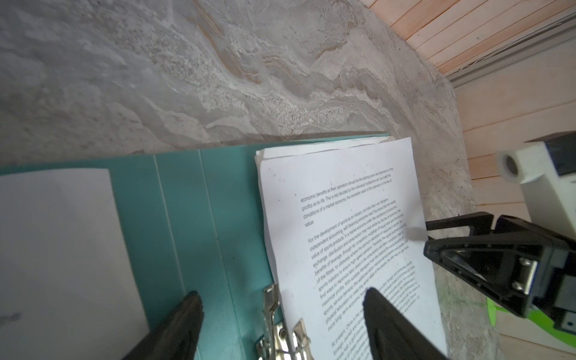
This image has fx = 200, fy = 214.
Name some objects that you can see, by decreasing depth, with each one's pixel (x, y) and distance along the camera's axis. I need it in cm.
white printed paper: [342, 223], 16.8 cm
metal binder clip: [274, 344], 11.5 cm
teal folder: [191, 220], 10.3 cm

